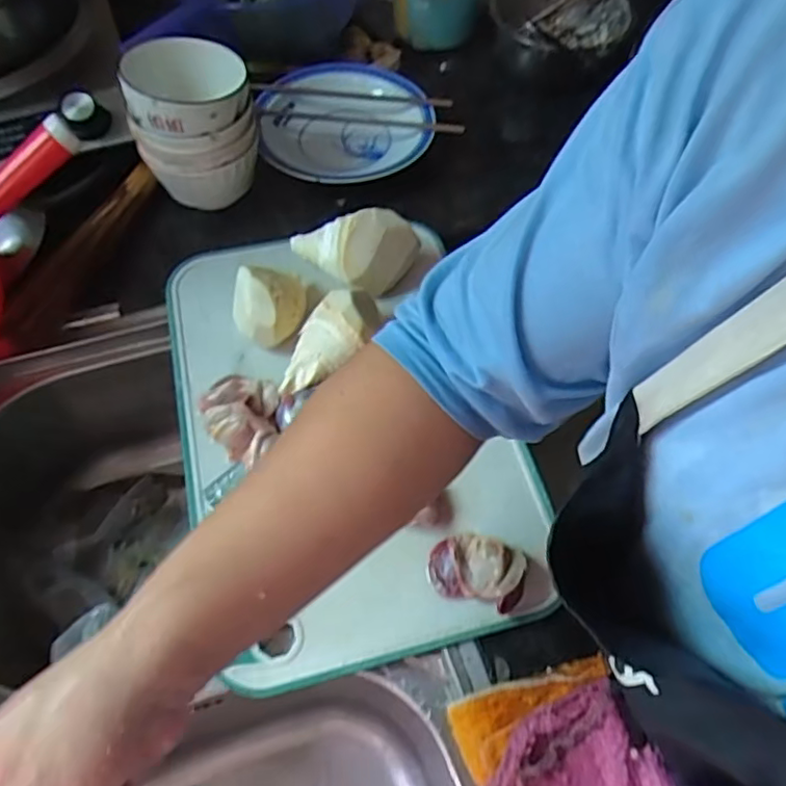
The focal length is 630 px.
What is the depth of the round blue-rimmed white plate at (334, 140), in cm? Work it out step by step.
Edges: (259, 121), (435, 121)
Real size ≈ 19.6 cm
Size in pixels = 435 - 259 = 176 px
Depth = focal length * real size / size in pixels = 630 * 19.6 / 176 = 70.2 cm
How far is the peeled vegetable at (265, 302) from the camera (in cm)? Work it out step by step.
Edges: (268, 268), (268, 349)
Real size ≈ 7.1 cm
Size in pixels = 349 - 268 = 81 px
Depth = focal length * real size / size in pixels = 630 * 7.1 / 81 = 55.2 cm
